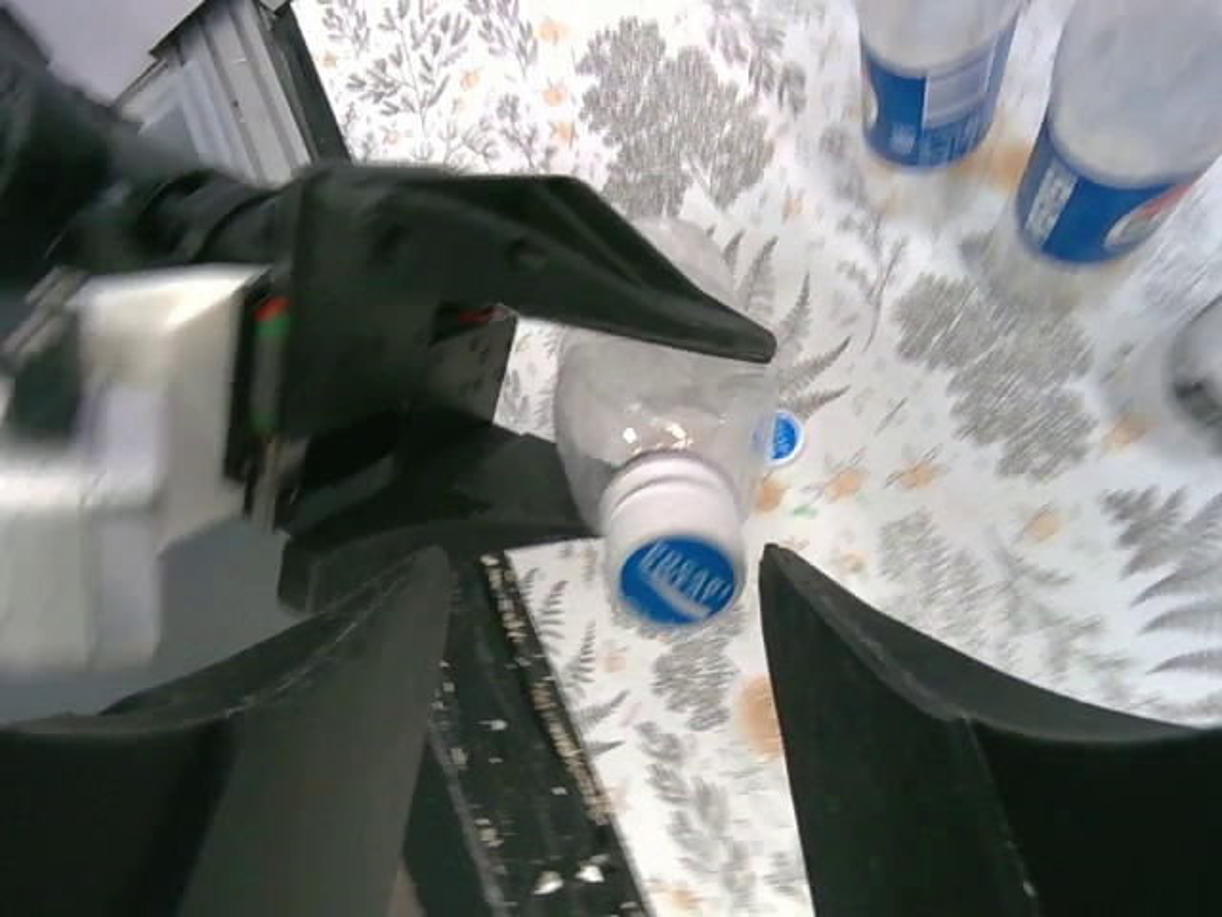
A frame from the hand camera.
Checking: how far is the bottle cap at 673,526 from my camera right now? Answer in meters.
It's about 0.152 m away.
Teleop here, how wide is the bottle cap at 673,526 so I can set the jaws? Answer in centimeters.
That'd be about 2.9 cm.
